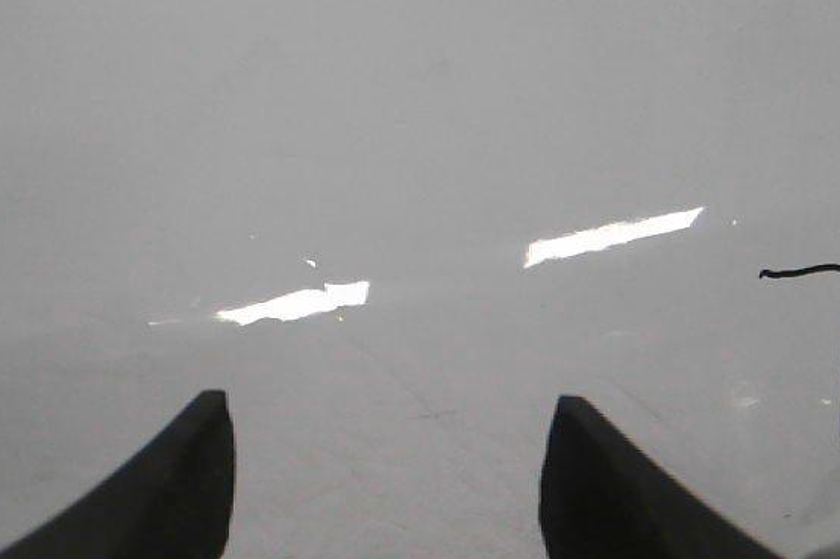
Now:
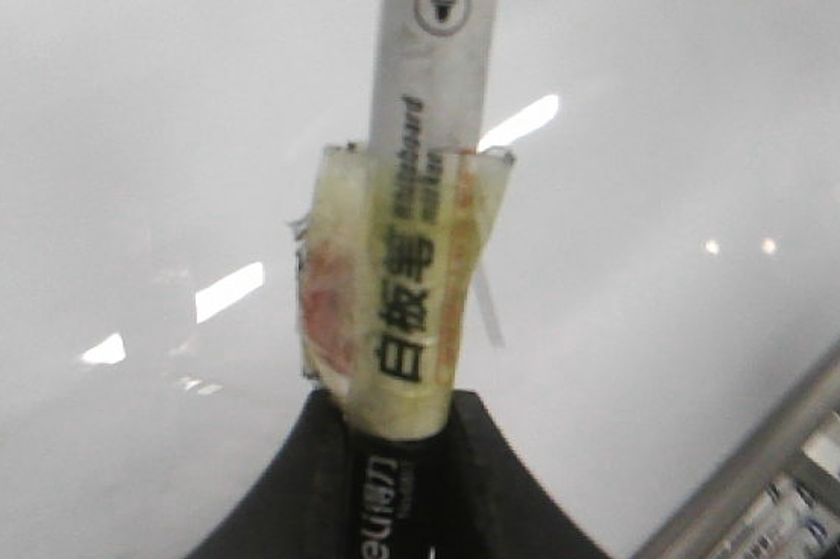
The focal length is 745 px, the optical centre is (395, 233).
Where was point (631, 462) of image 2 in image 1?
out of view
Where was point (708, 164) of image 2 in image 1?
out of view
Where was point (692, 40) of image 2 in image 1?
out of view
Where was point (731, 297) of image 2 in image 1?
out of view
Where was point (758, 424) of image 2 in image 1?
out of view
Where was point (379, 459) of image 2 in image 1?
moved
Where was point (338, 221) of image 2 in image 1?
out of view
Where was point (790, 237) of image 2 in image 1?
out of view
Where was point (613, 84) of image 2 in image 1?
out of view
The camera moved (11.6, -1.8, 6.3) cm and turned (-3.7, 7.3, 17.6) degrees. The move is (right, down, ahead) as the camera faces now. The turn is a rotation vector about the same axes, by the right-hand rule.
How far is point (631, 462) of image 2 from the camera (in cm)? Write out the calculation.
Match in image 1: out of view, so can't triangulate
Depth ≈ 32.4 cm
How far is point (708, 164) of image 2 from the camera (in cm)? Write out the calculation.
Match in image 1: out of view, so can't triangulate
Depth ≈ 37.5 cm
